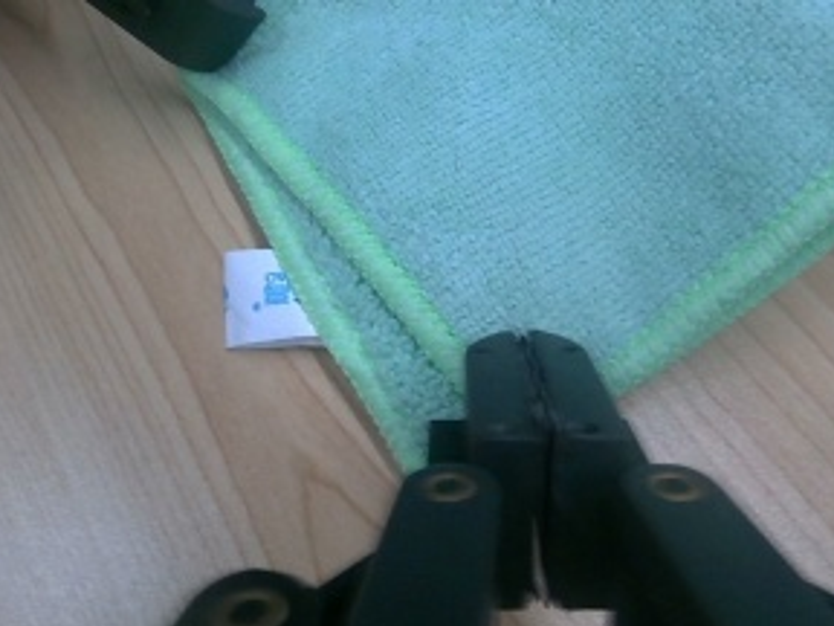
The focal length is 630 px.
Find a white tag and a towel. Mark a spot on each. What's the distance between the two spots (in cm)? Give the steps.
White tag: at (264, 311), depth ≈ 12.5 cm
Towel: at (571, 166), depth ≈ 11.0 cm
Difference across the image ≈ 6.3 cm
Depth difference = 12.5 - 11.0 = 1.5 cm
Total distance = √(difference across the image² + depth difference²) = √(6.3² + 1.5²) = 6.5 cm
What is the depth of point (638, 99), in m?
0.11
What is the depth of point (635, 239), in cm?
10.3
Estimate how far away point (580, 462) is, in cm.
7.3
